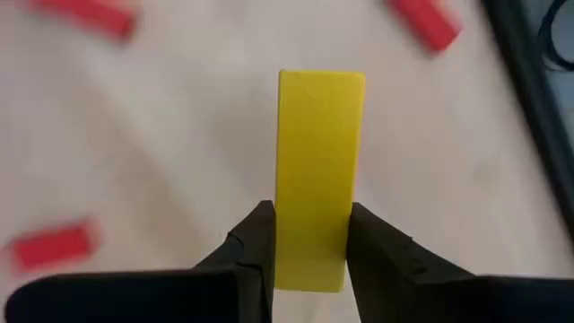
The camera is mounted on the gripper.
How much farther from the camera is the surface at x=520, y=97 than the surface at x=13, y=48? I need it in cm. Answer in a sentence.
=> I'd say 4.7 centimeters.
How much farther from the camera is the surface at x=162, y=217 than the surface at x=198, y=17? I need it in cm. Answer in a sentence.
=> I'd say 3.4 centimeters.
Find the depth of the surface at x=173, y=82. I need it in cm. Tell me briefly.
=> 23.2 centimeters, roughly.
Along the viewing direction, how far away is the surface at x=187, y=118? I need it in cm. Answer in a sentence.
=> It's about 24.0 centimeters away.
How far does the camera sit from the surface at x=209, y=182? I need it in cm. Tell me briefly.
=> Maybe 25.4 centimeters.
